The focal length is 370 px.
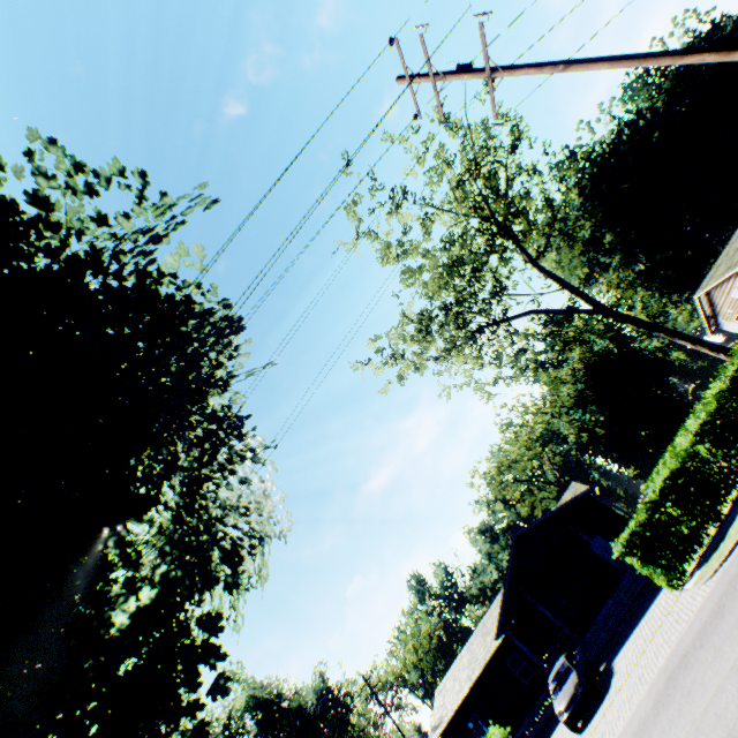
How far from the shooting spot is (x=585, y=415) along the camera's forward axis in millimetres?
54438

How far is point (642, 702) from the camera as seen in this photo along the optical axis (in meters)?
10.1

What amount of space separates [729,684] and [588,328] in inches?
2684

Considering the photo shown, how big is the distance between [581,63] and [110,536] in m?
16.3

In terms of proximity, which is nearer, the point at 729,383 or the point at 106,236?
the point at 106,236

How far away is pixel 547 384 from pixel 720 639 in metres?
45.3

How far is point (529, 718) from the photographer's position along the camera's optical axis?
24.2 m

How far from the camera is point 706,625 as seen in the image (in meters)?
9.24

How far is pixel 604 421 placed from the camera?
175 ft

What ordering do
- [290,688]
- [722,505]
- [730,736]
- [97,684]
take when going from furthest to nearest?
[290,688] > [722,505] > [97,684] > [730,736]

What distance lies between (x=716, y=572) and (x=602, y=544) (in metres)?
17.1

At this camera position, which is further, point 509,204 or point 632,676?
point 509,204

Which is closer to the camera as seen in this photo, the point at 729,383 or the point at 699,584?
the point at 699,584

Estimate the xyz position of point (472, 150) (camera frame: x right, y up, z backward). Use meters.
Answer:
(5.83, 12.35, -20.86)

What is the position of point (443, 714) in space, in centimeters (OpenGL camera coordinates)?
(538, -2496, -2667)

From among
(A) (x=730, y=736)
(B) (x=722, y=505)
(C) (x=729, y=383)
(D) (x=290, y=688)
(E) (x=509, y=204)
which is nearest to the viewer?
(A) (x=730, y=736)

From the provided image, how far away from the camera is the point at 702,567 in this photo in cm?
1213

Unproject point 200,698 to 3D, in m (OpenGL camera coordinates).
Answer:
(-4.58, -8.93, -10.01)

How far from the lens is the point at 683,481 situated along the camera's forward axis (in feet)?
47.5

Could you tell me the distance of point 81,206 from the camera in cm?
1096

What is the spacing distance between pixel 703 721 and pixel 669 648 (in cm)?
505

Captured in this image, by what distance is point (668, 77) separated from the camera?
62.9 metres

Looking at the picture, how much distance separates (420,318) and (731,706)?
18.0 metres
